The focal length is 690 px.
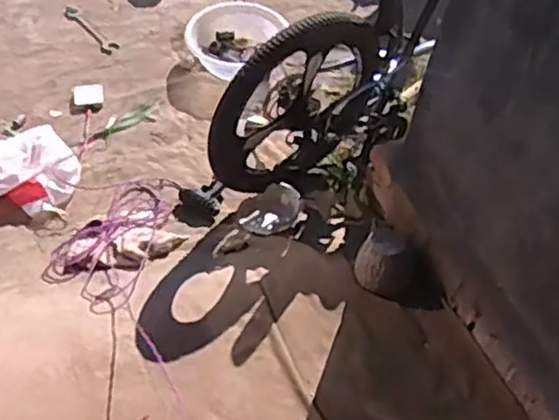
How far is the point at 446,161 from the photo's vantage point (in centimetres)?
152.2

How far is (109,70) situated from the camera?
7.102 feet

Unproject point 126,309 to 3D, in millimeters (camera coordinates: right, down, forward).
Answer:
(-353, 228, 1591)

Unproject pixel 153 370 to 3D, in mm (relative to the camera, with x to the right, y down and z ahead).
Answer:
(-262, 335, 1445)

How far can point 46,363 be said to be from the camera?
1.46 m

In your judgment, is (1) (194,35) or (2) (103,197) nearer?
(2) (103,197)

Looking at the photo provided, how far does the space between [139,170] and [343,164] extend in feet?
1.89

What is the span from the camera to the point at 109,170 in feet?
6.33

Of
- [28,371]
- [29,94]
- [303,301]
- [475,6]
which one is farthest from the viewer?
[29,94]

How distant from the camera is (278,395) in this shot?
1.46m

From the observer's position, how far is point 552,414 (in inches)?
52.82

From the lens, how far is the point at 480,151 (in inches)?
55.73

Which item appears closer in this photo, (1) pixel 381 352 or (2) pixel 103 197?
(1) pixel 381 352

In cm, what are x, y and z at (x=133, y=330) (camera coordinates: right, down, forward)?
(-32.3, 26.7, 153.1)

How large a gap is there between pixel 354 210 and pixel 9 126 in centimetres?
101.8

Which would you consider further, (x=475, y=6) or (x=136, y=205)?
(x=136, y=205)

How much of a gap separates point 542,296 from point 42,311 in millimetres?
1077

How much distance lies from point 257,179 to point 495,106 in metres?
0.74

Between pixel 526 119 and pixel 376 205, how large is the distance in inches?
23.08

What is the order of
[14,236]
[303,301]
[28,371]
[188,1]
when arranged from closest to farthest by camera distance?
[28,371], [303,301], [14,236], [188,1]

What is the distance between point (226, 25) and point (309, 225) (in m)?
0.81

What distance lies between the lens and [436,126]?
4.997 ft

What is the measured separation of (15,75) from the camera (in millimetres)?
2115
